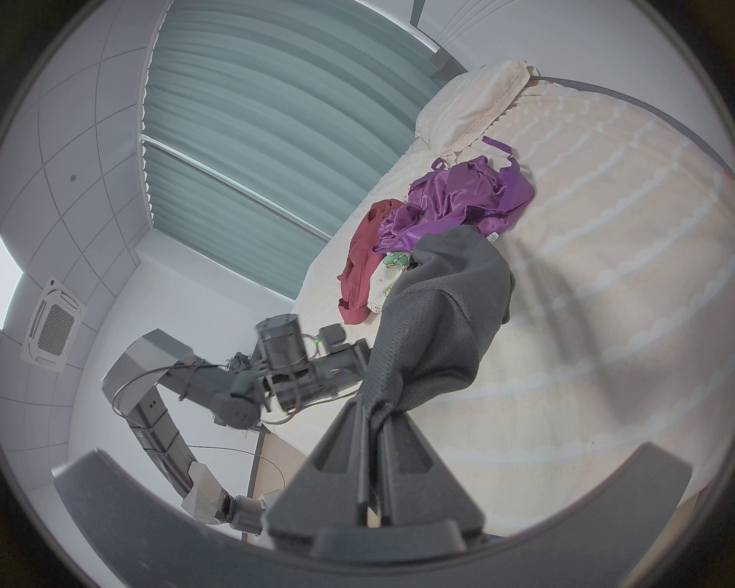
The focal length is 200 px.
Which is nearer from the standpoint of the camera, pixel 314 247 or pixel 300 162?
pixel 300 162

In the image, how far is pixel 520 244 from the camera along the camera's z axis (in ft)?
0.807

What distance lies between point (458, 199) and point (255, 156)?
183.5cm

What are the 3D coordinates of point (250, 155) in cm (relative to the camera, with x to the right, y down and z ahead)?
(-100.9, -120.7, 135.7)

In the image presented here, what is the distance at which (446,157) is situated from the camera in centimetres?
50.2

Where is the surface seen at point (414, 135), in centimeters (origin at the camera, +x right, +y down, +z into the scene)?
(34.3, -114.3, 117.3)

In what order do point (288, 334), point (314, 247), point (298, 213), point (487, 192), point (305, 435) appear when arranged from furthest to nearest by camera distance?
point (314, 247), point (298, 213), point (305, 435), point (487, 192), point (288, 334)

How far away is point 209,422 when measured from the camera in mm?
1968

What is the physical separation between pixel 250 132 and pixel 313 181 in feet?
2.288

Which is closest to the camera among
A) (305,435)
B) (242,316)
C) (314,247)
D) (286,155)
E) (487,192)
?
(487,192)

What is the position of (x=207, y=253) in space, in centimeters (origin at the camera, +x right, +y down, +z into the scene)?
(-238.6, -61.1, 244.4)

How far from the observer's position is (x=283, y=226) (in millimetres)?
1991

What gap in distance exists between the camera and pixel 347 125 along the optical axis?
115.8 cm

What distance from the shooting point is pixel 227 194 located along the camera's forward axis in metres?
1.673

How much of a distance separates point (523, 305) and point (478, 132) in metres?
0.541

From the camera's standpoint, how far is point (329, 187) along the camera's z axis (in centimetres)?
158.8

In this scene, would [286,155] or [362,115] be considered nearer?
[362,115]

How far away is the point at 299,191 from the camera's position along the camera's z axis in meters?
1.637

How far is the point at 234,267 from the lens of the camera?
2.645 metres

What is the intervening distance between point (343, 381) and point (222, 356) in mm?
3074

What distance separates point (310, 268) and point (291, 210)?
61.8 cm

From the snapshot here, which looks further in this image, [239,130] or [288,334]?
[239,130]

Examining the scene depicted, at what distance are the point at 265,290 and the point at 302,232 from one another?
1427mm
